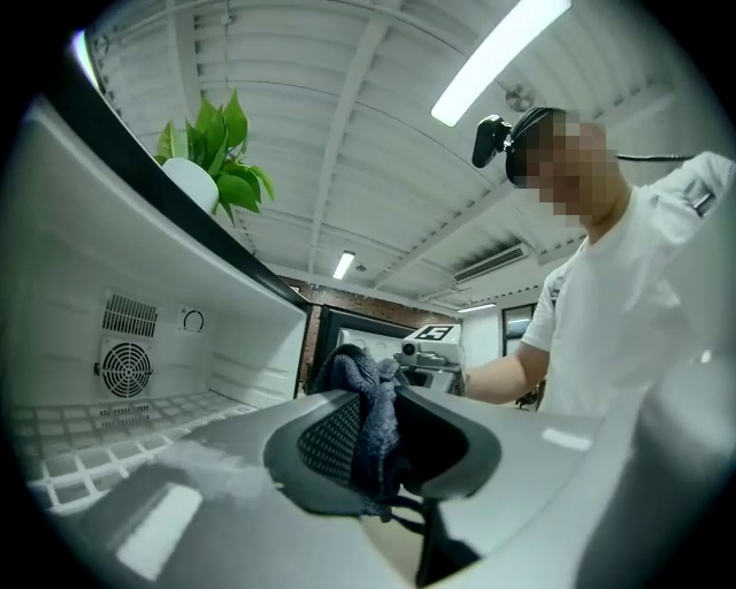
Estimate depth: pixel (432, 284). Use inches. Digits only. 161.4
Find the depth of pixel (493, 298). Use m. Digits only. 4.104
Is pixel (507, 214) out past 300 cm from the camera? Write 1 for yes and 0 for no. 0
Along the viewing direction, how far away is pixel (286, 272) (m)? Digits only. 3.802
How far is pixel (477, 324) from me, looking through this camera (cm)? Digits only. 449.1
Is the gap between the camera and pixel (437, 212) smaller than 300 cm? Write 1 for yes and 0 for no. 1
